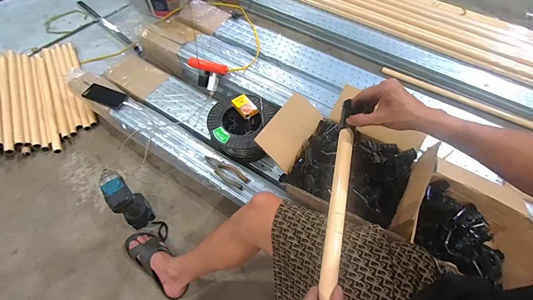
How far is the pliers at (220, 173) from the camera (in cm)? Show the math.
Opposite edges: (204, 157), (242, 186)
Actual size parallel to the image plane ~ 15.6 cm
Size in pixels = sqrt((242 - 204)**2 + (186 - 157)**2) = 48 px
Focal length ~ 270 px
Distance = focal length * actual size / size in pixels = 270 * 15.6 / 48 = 87.8 cm
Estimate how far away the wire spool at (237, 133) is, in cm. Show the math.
Opposite edges: (207, 116), (273, 116)
Actual size parallel to the image plane ~ 24.8 cm
Size in pixels = 273 - 207 = 66 px
Distance = focal length * actual size / size in pixels = 270 * 24.8 / 66 = 101.5 cm
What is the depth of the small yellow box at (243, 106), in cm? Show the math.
Opposite edges: (236, 97), (253, 115)
Actual size parallel to the image plane ~ 9.0 cm
Size in pixels = sqrt((253 - 236)**2 + (115 - 97)**2) = 25 px
Distance = focal length * actual size / size in pixels = 270 * 9.0 / 25 = 97.2 cm
